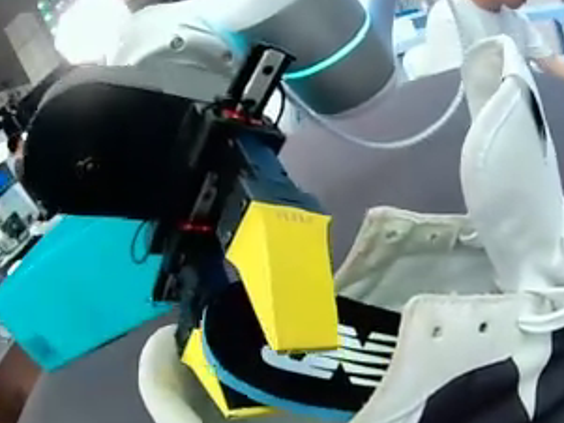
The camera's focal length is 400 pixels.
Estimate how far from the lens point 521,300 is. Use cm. Looks like 10.3 cm.
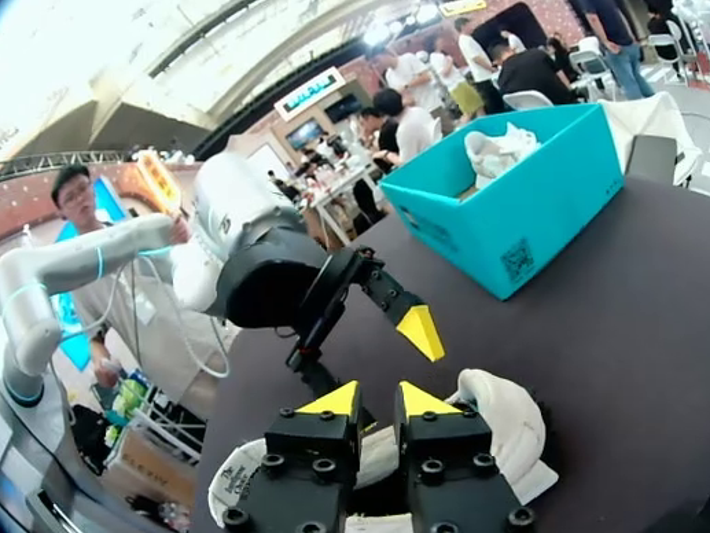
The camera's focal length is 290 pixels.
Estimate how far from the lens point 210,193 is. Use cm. Looks like 31.3 cm.
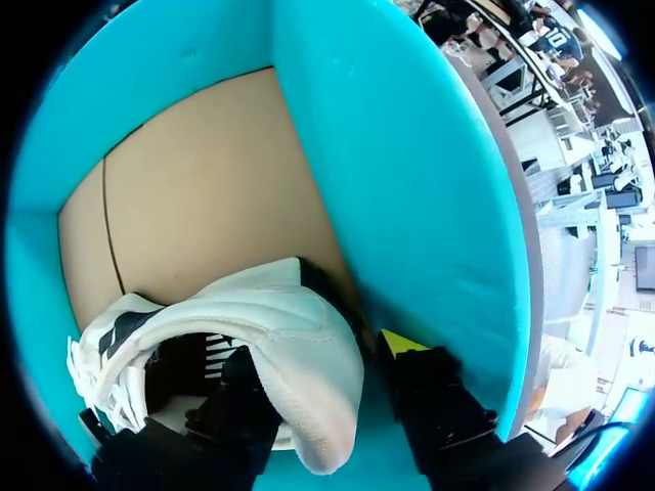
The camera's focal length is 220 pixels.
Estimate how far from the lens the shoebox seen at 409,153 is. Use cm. Looks like 5.1 cm.
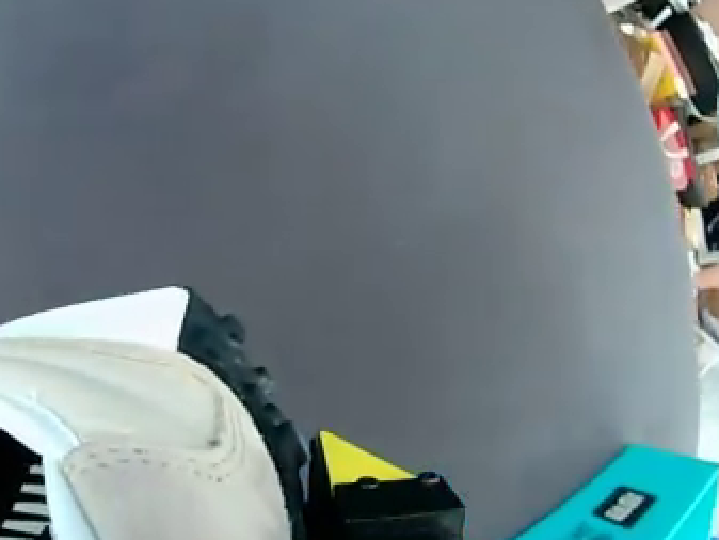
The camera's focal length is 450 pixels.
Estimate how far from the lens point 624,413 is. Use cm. Looks like 45.7 cm.
